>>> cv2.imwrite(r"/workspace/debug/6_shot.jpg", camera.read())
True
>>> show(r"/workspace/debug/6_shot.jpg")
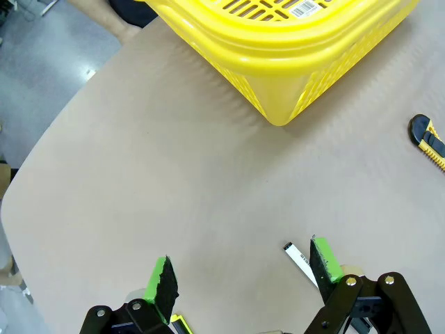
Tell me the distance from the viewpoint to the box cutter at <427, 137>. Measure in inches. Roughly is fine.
8

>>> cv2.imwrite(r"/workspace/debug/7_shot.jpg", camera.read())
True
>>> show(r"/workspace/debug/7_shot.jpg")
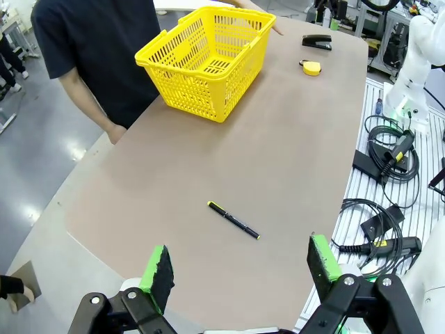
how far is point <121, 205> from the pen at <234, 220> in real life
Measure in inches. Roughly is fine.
11

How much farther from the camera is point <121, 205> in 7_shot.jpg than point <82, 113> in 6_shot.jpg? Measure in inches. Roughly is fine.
10

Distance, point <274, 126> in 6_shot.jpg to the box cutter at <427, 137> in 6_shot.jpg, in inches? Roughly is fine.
7

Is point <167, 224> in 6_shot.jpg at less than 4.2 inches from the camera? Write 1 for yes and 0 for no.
0

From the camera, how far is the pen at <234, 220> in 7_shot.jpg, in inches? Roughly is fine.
20

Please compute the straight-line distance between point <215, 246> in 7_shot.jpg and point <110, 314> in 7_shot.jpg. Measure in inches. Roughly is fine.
17

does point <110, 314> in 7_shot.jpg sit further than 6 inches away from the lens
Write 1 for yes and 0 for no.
0

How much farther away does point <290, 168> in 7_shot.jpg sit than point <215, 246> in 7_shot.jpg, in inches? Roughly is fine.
3

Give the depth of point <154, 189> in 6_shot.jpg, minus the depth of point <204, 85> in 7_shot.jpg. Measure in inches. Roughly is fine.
-11

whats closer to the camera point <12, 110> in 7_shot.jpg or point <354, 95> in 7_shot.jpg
point <354, 95> in 7_shot.jpg

